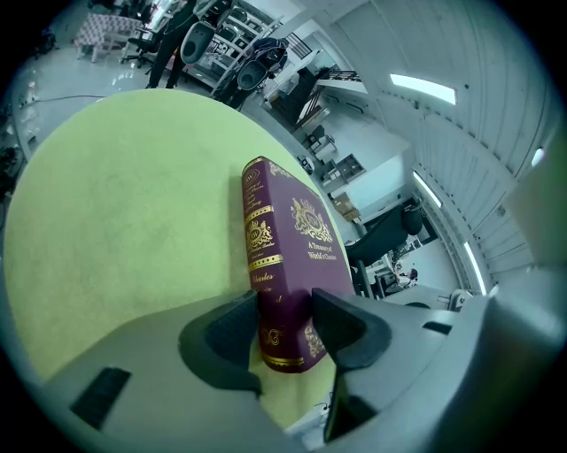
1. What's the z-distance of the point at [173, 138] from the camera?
Its depth is about 0.11 m.
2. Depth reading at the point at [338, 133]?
3.98 m from the camera.
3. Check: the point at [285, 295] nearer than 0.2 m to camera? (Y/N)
Y
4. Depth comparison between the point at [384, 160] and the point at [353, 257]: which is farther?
The farther one is the point at [384, 160].
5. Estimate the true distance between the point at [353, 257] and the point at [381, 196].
4.22 m
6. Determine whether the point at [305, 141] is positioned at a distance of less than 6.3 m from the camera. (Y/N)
Y
